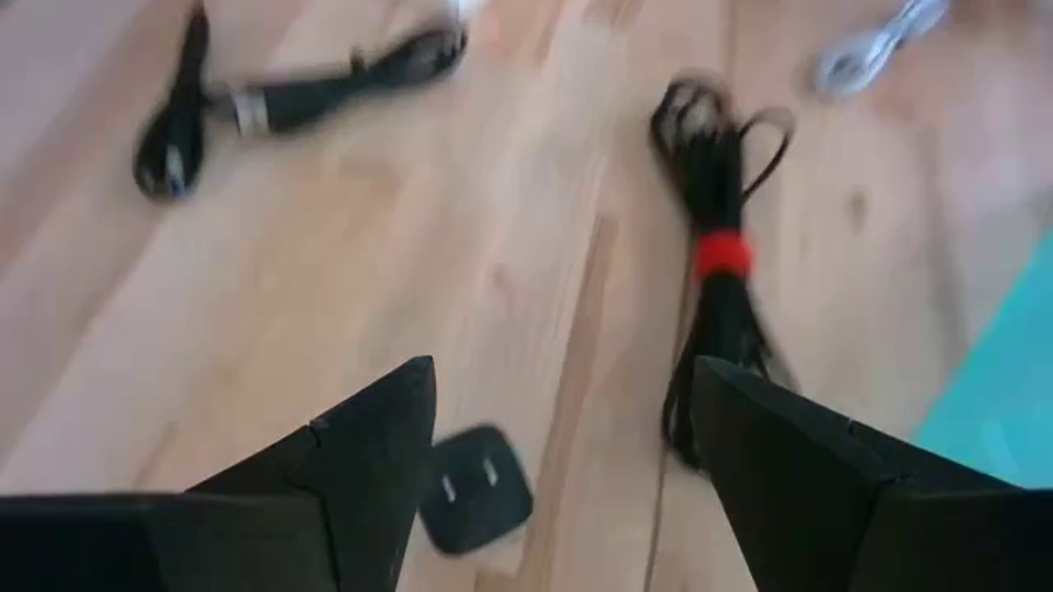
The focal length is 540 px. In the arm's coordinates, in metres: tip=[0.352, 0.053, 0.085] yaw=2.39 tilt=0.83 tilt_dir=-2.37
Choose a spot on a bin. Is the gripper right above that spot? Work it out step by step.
Bin: pixel (1004, 411)
Where the gripper would land: (539, 469)
Error right in the image ≈ 0.197 m
Error up in the image ≈ 0.025 m
Image right, in the arm's axes = (cos(yaw), sin(yaw)) = (cos(2.39), sin(2.39)) = (-0.731, 0.683)
Image up, in the arm's axes = (-sin(yaw), cos(yaw)) = (-0.683, -0.731)
Move = error right × image right + error up × image up = 0.197 × (-0.731, 0.683) + 0.025 × (-0.683, -0.731) = (-0.161, 0.116) m
Target = tip + move = (0.352, 0.053) + (-0.161, 0.116) = (0.191, 0.169) m
Length of the move = √((-0.161)² + 0.116²) = 0.198 m
Lined up (within 0.02 m)? 0.198 ≥ 0.02, so no
